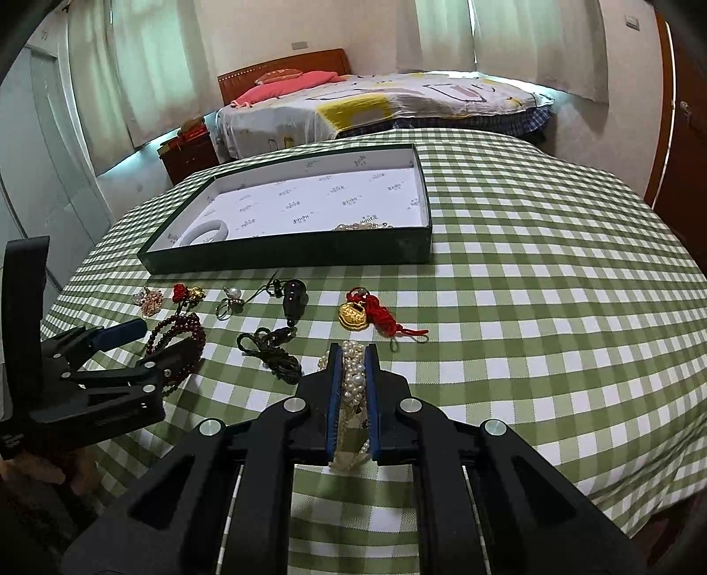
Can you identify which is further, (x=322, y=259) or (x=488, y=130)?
(x=488, y=130)

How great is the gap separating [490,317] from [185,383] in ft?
0.737

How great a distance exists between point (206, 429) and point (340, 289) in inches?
6.16

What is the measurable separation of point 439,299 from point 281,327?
0.116 m

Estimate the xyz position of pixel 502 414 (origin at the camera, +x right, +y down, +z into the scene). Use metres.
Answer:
(0.082, 0.071, 0.122)

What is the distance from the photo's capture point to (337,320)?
190mm

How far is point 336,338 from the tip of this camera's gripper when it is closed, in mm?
52

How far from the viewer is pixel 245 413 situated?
147 millimetres

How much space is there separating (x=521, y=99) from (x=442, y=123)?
0.677 m

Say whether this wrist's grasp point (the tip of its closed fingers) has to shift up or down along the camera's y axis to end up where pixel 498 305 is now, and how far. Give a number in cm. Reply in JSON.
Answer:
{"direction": "up", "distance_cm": 2.2}

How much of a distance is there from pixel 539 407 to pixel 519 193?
265 millimetres

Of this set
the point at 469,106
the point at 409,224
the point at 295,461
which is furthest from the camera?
the point at 469,106

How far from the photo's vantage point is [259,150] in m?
1.112

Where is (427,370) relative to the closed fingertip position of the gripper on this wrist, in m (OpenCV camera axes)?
(0.043, 0.014, 0.022)

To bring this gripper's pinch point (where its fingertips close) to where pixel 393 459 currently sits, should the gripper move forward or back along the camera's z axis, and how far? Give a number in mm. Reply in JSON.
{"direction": "back", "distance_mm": 65}

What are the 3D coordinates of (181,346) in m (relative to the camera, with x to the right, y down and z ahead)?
(-0.117, 0.042, 0.157)

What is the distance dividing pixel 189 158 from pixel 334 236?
7.476ft

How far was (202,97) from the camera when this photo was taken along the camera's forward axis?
1711mm

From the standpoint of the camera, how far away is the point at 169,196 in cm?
51.8

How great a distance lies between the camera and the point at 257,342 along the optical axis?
0.584 ft

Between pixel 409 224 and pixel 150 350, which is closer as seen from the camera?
pixel 150 350

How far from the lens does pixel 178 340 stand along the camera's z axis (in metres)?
0.197

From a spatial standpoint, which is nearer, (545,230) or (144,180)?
(545,230)

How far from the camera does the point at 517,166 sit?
1.108ft

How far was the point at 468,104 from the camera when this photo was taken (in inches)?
31.18

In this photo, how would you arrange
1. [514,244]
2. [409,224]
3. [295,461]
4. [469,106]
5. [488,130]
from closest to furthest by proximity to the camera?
[295,461] < [514,244] < [409,224] < [469,106] < [488,130]

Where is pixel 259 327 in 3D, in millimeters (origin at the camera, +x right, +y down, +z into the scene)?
(-71, 32, 196)
